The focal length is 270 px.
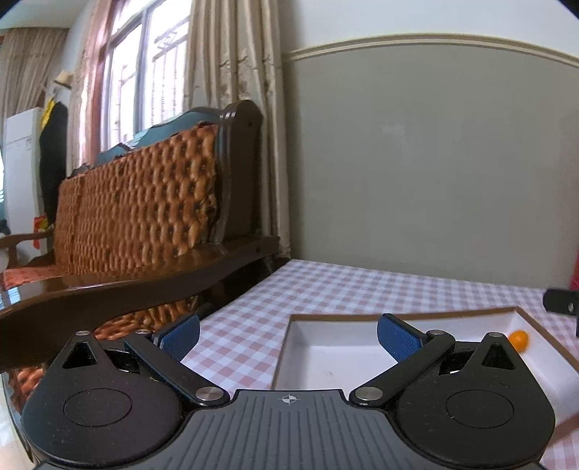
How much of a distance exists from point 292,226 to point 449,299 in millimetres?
418

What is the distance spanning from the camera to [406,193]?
1.785 ft

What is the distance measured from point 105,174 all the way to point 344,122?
2.877 feet

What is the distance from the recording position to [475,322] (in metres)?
0.275

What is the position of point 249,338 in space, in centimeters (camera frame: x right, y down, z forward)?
(-5.2, 13.5, 33.4)

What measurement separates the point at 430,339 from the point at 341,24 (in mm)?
741

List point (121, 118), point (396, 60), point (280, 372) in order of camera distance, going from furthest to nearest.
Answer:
point (121, 118) > point (396, 60) > point (280, 372)

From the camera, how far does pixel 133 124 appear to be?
116.2cm

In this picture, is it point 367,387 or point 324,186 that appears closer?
point 367,387

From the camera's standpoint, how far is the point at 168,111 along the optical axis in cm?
119.1

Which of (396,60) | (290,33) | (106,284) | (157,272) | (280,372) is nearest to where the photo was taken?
(280,372)

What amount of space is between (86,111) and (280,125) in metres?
1.522

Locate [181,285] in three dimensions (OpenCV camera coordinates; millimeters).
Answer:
(-164, 76, 383)

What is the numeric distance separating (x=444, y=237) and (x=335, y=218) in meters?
0.257

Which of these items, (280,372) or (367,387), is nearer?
(367,387)

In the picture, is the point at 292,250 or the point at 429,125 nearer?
the point at 429,125

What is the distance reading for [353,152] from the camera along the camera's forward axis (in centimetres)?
58.5

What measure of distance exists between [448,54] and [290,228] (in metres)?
0.590

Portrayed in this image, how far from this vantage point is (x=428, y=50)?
441 mm

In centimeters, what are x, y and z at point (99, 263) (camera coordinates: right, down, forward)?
(-68.9, 9.4, 80.4)

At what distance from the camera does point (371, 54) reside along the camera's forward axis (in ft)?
1.668

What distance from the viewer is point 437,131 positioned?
481 mm

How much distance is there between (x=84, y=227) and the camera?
0.924m
